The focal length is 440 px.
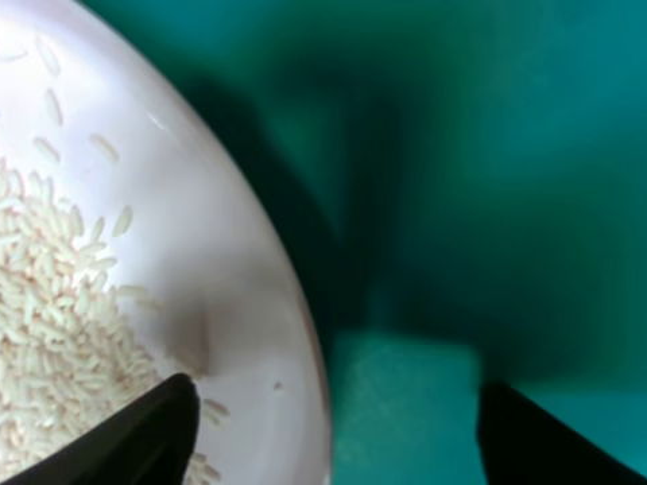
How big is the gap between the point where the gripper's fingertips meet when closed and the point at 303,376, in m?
0.009

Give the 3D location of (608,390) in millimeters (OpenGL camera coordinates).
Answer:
(66, -34, -97)

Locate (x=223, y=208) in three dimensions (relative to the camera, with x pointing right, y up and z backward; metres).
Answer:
(-0.020, 0.007, -0.091)

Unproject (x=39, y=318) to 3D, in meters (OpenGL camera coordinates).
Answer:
(-0.066, -0.018, -0.104)

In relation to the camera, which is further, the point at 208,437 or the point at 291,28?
the point at 208,437

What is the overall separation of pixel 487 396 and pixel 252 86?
0.081m

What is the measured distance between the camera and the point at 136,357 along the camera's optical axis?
0.104m

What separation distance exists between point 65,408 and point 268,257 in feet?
0.219

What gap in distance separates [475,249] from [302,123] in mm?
46

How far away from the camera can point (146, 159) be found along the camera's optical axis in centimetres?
9.0

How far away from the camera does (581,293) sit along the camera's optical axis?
0.092m

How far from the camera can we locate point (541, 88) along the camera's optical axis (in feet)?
0.271

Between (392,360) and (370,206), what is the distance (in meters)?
0.037

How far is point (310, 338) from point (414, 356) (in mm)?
25

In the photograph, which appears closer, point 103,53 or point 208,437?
point 103,53

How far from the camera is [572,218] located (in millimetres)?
88

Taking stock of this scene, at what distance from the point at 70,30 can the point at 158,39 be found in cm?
1.6

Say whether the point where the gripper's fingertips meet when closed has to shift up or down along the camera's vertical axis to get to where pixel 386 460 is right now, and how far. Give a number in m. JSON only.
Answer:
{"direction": "down", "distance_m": 0.022}

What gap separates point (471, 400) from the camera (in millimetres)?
103

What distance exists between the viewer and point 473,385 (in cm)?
10.2

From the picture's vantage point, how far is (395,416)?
108 millimetres

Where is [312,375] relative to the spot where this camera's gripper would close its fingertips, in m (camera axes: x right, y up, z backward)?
(-0.005, 0.004, -0.004)

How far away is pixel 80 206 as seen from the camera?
96 millimetres

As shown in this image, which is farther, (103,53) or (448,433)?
(448,433)

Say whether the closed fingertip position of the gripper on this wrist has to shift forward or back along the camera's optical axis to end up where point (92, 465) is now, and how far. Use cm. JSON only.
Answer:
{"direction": "back", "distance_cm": 3.6}
